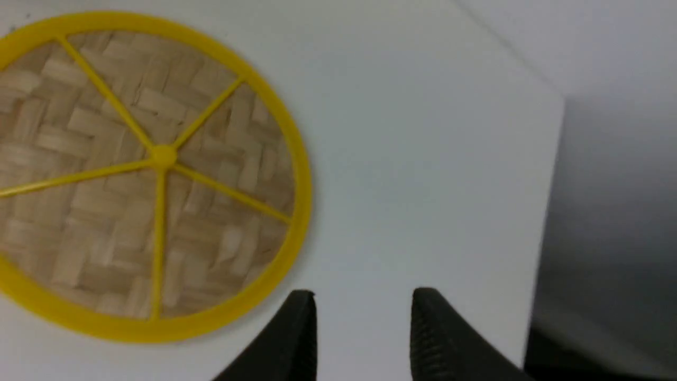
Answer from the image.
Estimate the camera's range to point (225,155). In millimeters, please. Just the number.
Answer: 337
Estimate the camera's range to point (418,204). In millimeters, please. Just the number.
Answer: 455
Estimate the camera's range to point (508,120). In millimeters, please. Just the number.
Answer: 561
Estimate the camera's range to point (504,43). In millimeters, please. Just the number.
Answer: 553
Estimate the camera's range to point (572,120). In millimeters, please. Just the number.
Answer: 601
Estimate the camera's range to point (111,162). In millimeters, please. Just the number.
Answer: 293
